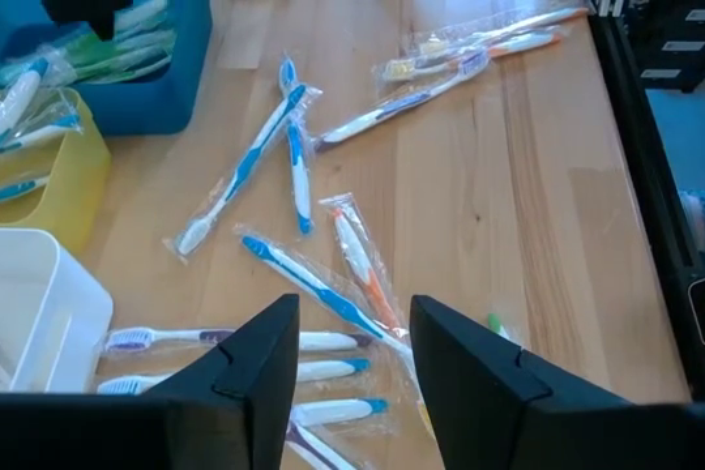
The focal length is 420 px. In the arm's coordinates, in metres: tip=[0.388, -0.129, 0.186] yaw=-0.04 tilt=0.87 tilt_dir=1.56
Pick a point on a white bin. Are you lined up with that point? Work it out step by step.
White bin: at (18, 263)
Spot straight below the gripper: (343, 412)
Gap right in the picture: about -0.224 m
Gap up in the picture: about 0.095 m
Picture right, in the arm's axes = (cos(yaw), sin(yaw)) = (cos(-0.04), sin(-0.04)) = (0.999, -0.040)
Picture up, in the arm's axes = (-sin(yaw), cos(yaw)) = (0.040, 0.999)
Move = gap right * picture right + gap up * picture up = -0.224 * (0.999, -0.040) + 0.095 * (0.040, 0.999) = (-0.220, 0.104) m
New position = tip + move = (0.388, -0.129) + (-0.220, 0.104) = (0.168, -0.025) m
Distance to move = sqrt((-0.220)^2 + 0.104^2) = 0.243 m
Lined up (within 0.02 m)? 0.243 >= 0.02, so no
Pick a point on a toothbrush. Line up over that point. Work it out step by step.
Toothbrush: at (193, 235)
Spot straight below the gripper: (343, 412)
Gap right in the picture: about -0.112 m
Gap up in the picture: about 0.132 m
Picture right, in the arm's axes = (cos(yaw), sin(yaw)) = (cos(-0.04), sin(-0.04)) = (0.999, -0.040)
Picture up, in the arm's axes = (-sin(yaw), cos(yaw)) = (0.040, 0.999)
Move = gap right * picture right + gap up * picture up = -0.112 * (0.999, -0.040) + 0.132 * (0.040, 0.999) = (-0.107, 0.136) m
New position = tip + move = (0.388, -0.129) + (-0.107, 0.136) = (0.281, 0.007) m
Distance to move = sqrt((-0.107)^2 + 0.136^2) = 0.173 m
Lined up before moving (within 0.02 m)? 0.173 >= 0.02, so no
